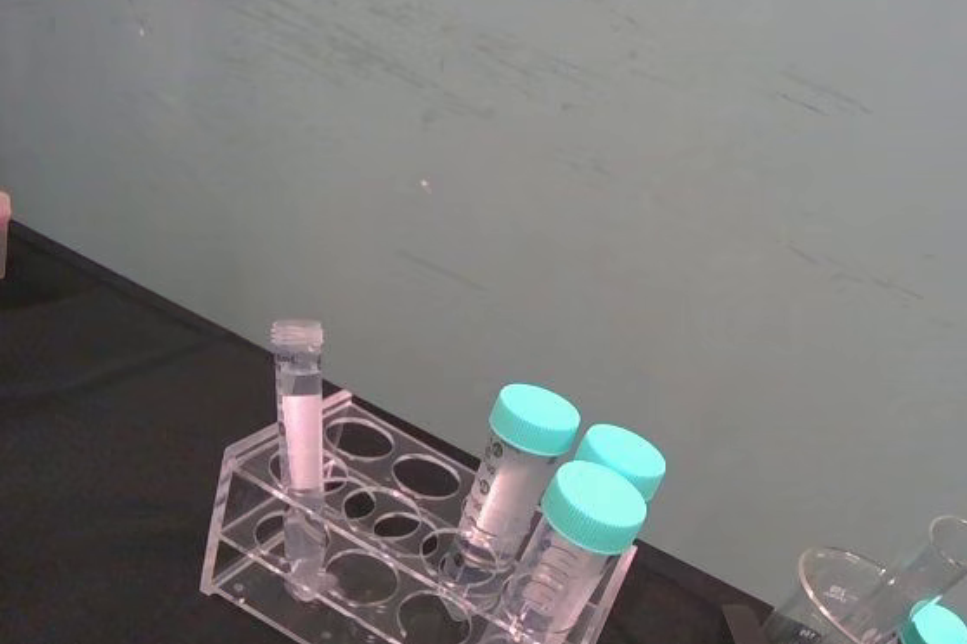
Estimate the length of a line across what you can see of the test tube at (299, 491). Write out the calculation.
True size ≈ 11.5 cm
Edges: (296, 320), (301, 599)
Apparent size = √((301 − 296)² + (599 − 320)²) = 279 px
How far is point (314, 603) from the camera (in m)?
0.287
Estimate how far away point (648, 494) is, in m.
0.257
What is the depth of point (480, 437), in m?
0.867
